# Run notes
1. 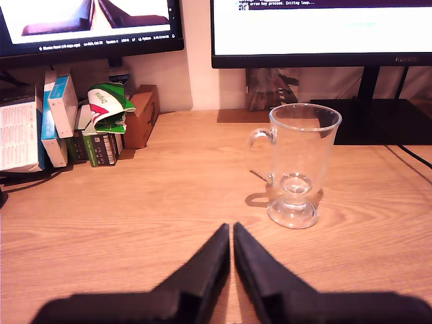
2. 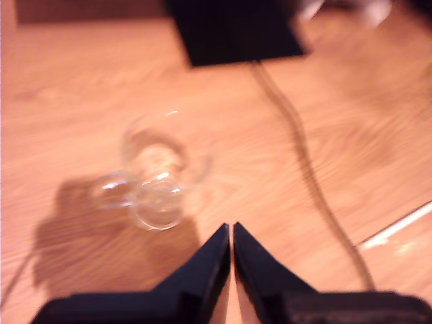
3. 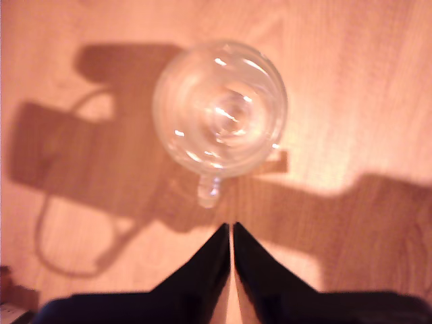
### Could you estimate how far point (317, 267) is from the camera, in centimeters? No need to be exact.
26 centimetres

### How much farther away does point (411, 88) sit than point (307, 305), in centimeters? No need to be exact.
18 centimetres

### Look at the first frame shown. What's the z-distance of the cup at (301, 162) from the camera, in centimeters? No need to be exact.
27 centimetres

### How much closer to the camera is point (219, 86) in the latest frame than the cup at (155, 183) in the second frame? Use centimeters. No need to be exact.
6 centimetres

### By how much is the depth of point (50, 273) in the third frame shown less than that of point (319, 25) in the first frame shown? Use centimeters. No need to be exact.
13 centimetres

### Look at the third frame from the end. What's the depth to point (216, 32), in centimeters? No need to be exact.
43 centimetres

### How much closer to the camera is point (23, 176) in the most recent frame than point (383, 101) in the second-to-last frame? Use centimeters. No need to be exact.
16 centimetres

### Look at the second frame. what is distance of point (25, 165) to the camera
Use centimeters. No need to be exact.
29 centimetres

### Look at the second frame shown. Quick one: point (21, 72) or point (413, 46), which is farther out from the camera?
Point (413, 46)

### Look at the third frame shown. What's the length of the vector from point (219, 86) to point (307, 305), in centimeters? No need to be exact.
22 centimetres

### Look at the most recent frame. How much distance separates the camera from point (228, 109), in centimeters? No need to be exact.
26 centimetres

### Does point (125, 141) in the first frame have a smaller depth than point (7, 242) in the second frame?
No

